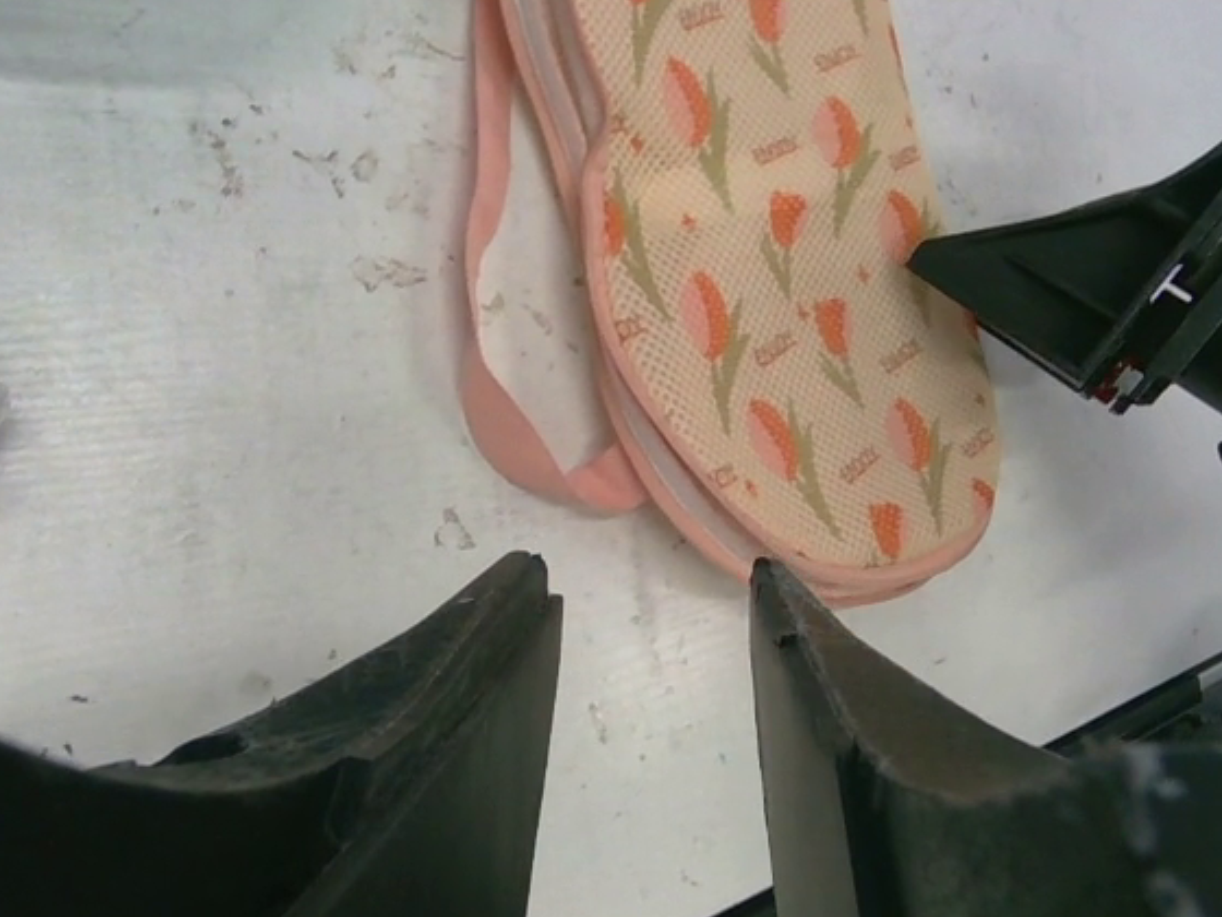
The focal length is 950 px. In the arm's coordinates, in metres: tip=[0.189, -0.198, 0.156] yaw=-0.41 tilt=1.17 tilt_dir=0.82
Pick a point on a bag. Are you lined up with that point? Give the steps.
Bag: pixel (695, 46)
Going straight down, the gripper lands at: (350, 594)
Offset right in the image ≈ 0.094 m
Offset up in the image ≈ 0.187 m
Image right, in the arm's axes = (cos(yaw), sin(yaw)) = (cos(-0.41), sin(-0.41)) = (0.917, -0.399)
Image up, in the arm's axes = (-sin(yaw), cos(yaw)) = (0.399, 0.917)
Move = offset right × image right + offset up × image up = 0.094 × (0.917, -0.399) + 0.187 × (0.399, 0.917) = (0.161, 0.134) m
New position = tip + move = (0.189, -0.198) + (0.161, 0.134) = (0.350, -0.064) m
Length of the move = √(0.161² + 0.134²) = 0.209 m
Lined up (within 0.02 m)? 0.209 ≥ 0.02, so no
